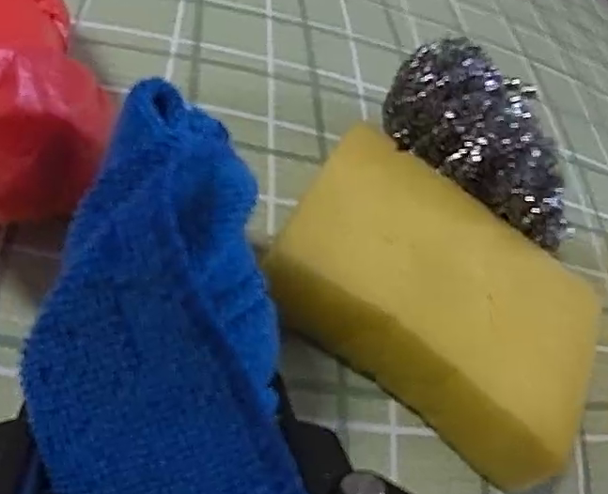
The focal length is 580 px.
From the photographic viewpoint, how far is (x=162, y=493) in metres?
0.077

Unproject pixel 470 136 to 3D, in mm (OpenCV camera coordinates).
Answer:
(53, -33, 170)

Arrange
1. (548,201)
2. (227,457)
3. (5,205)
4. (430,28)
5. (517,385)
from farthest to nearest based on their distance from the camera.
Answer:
(430,28) → (548,201) → (517,385) → (5,205) → (227,457)

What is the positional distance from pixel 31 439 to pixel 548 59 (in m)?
0.325

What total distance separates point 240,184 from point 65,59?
6.9cm

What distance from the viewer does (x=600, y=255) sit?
0.222 meters

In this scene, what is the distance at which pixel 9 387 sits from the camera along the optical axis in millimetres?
116

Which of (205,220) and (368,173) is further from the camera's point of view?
(368,173)

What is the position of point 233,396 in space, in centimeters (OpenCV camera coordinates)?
(-0.9, 2.1, 7.8)

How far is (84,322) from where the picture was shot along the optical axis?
0.079 meters

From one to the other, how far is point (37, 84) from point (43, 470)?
8.3cm

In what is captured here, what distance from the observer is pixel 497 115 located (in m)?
0.172

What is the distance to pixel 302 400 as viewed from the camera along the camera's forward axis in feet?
0.464

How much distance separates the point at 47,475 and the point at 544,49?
1.099ft

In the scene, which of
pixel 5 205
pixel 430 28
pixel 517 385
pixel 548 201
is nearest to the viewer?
pixel 5 205

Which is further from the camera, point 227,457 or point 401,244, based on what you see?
point 401,244

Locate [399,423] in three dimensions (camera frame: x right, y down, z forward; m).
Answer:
(0.027, 0.046, 0.148)

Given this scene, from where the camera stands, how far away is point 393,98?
17.9 cm

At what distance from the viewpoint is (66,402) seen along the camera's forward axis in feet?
0.255

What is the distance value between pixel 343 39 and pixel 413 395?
154 millimetres

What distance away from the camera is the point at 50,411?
0.078 metres

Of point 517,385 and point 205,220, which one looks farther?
point 517,385
